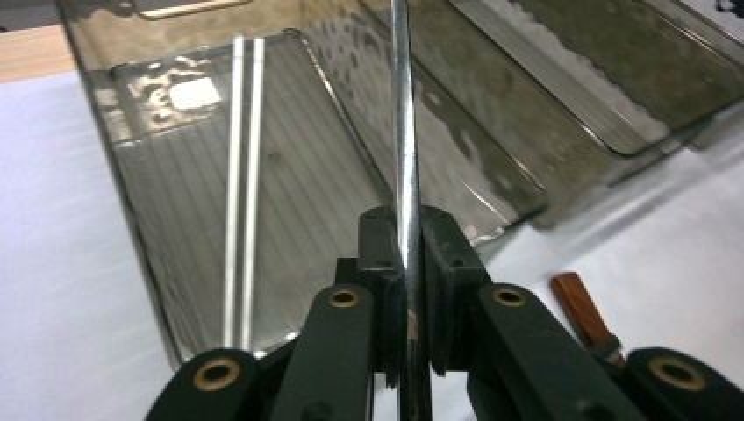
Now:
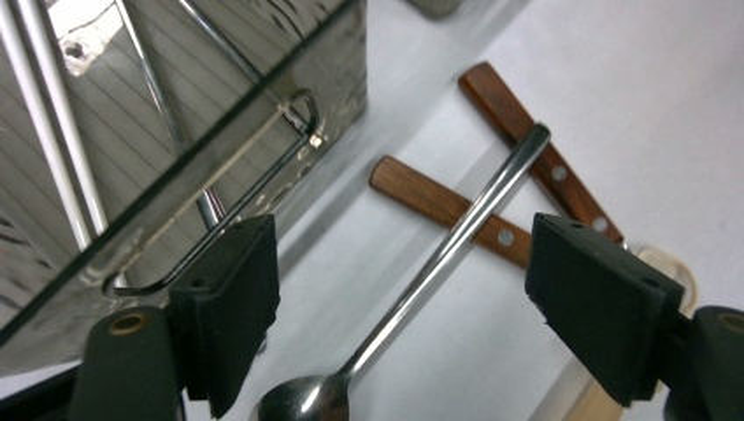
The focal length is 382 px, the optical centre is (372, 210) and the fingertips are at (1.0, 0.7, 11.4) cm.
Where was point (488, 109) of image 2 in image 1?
[572, 308]
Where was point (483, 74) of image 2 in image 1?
[572, 281]
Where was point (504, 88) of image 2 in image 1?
[588, 298]
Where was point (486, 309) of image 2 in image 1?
out of view
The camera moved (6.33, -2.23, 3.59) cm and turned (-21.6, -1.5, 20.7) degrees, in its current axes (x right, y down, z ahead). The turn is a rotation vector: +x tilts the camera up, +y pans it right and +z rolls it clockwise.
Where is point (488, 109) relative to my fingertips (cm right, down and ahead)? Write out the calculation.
Same point in image 1: (572, 308)
Lens distortion: small
Corrected for the turn = (572, 308) rotated by (21.6, 1.5, -20.7) degrees = (583, 84)
Parallax in x = 583 − 488 = 95 px
Pixels from centre = 583 − 372 = 211 px
Depth = (focal length × move right − pixels from centre × move ahead) / parallax = (382 × 6.33 − 211 × 3.59) / 95 = (2418.06 − 757.49) / 95 = 1660.57 / 95 = 17.5 cm
Right of the camera = (x − centre x) × depth / focal length = (488 − 372) × 17.5 / 382 = 5.3 cm
Down from the camera = (y − centre y) × depth / focal length = (109 − 210) × 17.5 / 382 = -4.6 cm
From the fingertips = (right, down, depth) − fingertips = (5.3, -4.6, 17.5) − (1.0, 0.7, 11.4) = (4.3, -5.3, 6.1) cm
Would closing now pinch that exact spot? no
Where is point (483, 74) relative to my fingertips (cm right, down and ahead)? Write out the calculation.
Same point in image 1: (572, 281)
Lens distortion: small
Corrected for the turn = (572, 281) rotated by (21.6, 1.5, -20.7) degrees = (579, 56)
Parallax in x = 579 − 483 = 96 px
Pixels from centre = 579 − 372 = 207 px
Depth = (focal length × move right − pixels from centre × move ahead) / parallax = (382 × 6.33 − 207 × 3.59) / 96 = (2418.06 − 743.13) / 96 = 1674.93 / 96 = 17.4 cm
Right of the camera = (x − centre x) × depth / focal length = (483 − 372) × 17.4 / 382 = 5.1 cm
Down from the camera = (y − centre y) × depth / focal length = (74 − 210) × 17.4 / 382 = -6.2 cm
From the fingertips = (right, down, depth) − fingertips = (5.1, -6.2, 17.4) − (1.0, 0.7, 11.4) = (4.1, -6.9, 6.0) cm
Would closing now pinch that exact spot? no
